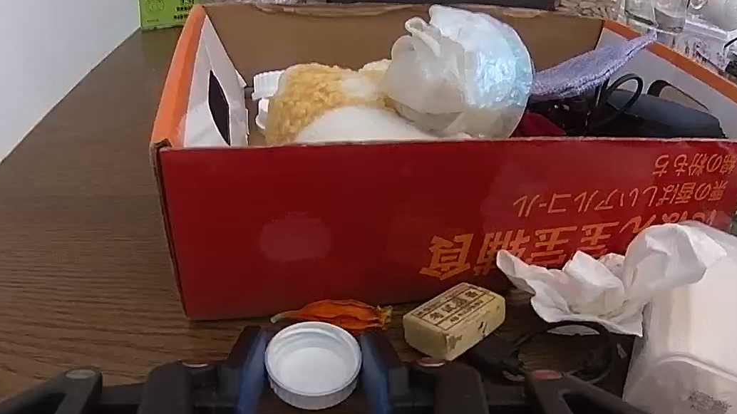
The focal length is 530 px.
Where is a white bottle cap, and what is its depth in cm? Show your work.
Position in the image: (314, 360)
Endpoints: (313, 321), (313, 410)
Apparent span = 410 - 321 = 89 px
Physical span ≈ 2.4 cm
Distance = focal length * physical span / apparent span = 530 * 2.4 / 89 = 14.3 cm
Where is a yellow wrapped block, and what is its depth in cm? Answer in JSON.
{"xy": [455, 321], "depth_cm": 16.9}
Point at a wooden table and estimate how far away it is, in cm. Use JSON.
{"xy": [35, 303], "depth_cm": 19.7}
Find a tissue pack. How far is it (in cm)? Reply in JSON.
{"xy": [719, 360], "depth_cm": 11.6}
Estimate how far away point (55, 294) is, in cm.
20.2
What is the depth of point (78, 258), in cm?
22.2
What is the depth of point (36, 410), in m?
0.079
